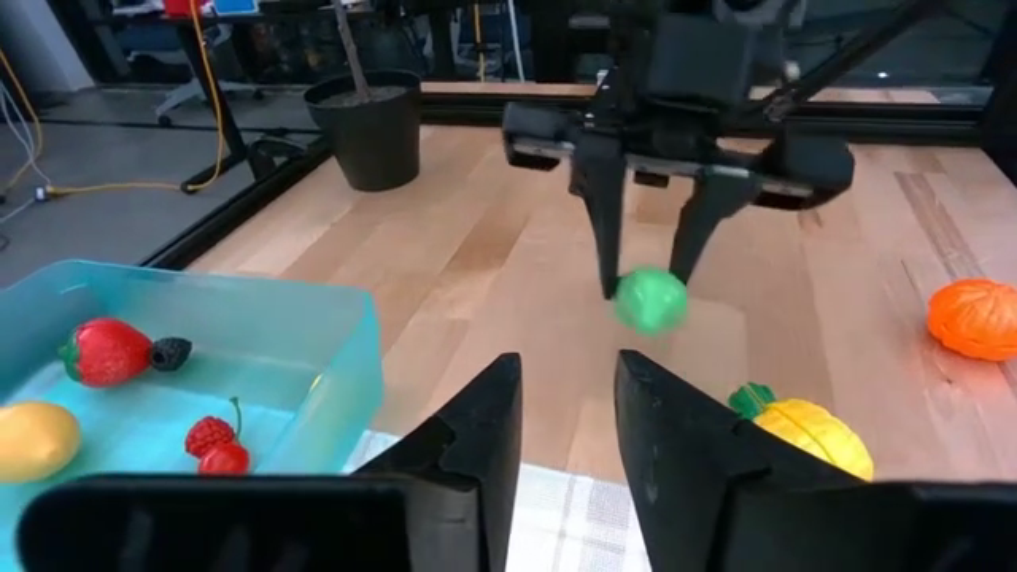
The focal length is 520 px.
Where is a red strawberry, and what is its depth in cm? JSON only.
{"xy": [104, 355], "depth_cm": 32.6}
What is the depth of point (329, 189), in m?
0.572
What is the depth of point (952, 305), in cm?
31.3
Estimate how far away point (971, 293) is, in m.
0.309
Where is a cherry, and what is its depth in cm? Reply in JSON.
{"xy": [228, 458], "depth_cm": 26.6}
